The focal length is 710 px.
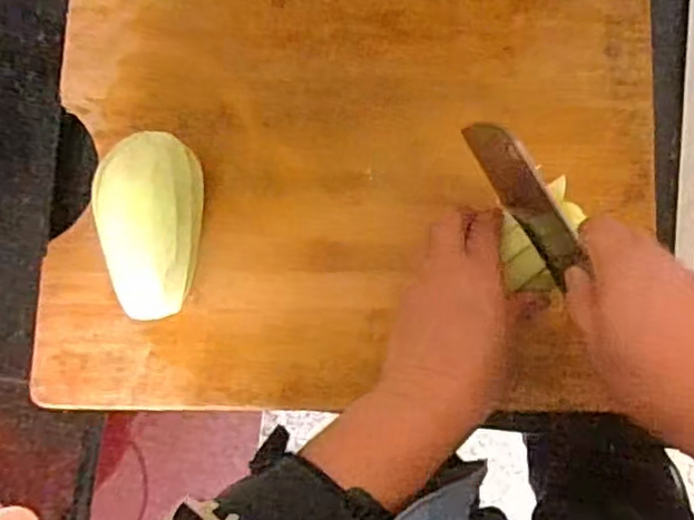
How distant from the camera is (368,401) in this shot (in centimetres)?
38.1

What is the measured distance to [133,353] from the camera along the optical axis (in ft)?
1.624

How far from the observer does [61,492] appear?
1.707ft

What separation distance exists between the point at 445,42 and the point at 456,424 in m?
0.248

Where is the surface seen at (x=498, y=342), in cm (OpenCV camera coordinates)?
(8.4, 4.3, 38.7)

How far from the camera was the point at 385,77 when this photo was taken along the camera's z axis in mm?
467

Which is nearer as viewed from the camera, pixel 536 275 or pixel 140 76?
pixel 536 275

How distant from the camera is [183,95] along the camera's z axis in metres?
0.487

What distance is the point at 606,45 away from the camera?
1.470 ft

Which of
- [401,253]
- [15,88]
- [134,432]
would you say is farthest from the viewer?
[134,432]

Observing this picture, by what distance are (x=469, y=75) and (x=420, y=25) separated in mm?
49

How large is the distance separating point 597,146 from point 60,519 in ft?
1.399

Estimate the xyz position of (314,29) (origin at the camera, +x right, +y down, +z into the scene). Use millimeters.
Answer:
(-21, -159, 477)

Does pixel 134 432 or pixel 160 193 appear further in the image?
pixel 134 432

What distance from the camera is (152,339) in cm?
48.9

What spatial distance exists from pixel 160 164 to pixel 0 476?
0.811 ft

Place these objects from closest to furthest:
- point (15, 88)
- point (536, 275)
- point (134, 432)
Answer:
point (536, 275) < point (15, 88) < point (134, 432)

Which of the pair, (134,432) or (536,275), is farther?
(134,432)

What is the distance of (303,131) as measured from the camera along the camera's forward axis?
0.478 metres

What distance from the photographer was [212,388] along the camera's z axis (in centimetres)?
48.4

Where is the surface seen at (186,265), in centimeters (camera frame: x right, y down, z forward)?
(-9.2, 0.0, 45.2)

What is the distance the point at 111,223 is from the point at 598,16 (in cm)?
33.6

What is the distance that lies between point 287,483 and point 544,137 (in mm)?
264
